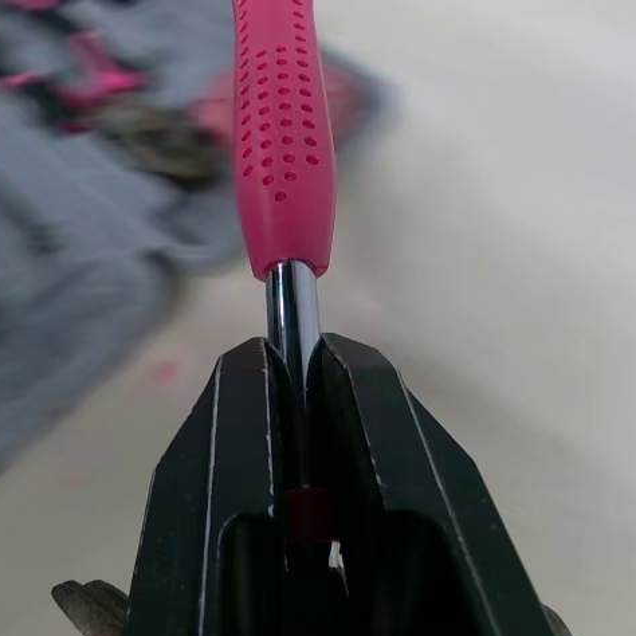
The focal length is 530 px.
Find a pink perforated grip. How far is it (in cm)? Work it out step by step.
Pixel: (285, 148)
Opposite edges: (235, 140), (330, 135)
Apparent span = sqrt((330 - 235)^2 + (140 - 135)^2) = 95 px
Real span: about 2.1 cm
Depth = focal length * real span / apparent span = 530 * 2.1 / 95 = 11.7 cm
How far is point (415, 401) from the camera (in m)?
0.07
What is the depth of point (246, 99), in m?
0.12
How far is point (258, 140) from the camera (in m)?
0.11
